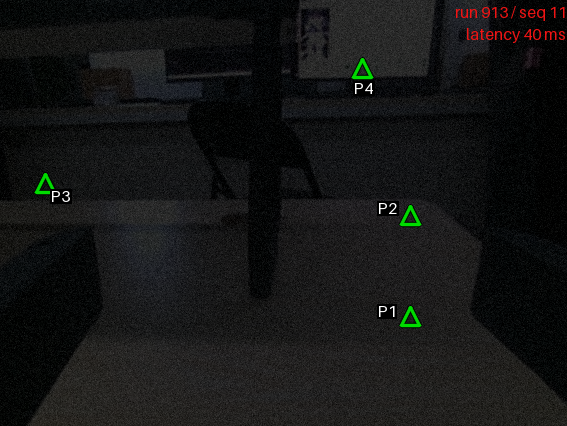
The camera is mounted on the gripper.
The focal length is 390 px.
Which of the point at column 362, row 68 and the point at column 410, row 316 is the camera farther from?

Between the point at column 410, row 316 and the point at column 362, row 68, the one that lies farther from the camera is the point at column 362, row 68.

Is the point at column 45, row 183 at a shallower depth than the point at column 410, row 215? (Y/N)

N

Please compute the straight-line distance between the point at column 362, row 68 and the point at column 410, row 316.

Taking depth into account, the point at column 362, row 68 and the point at column 410, row 316 are 1.7 meters apart.

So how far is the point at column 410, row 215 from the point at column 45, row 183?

The Euclidean distance from the point at column 410, row 215 to the point at column 45, row 183 measures 1.7 meters.

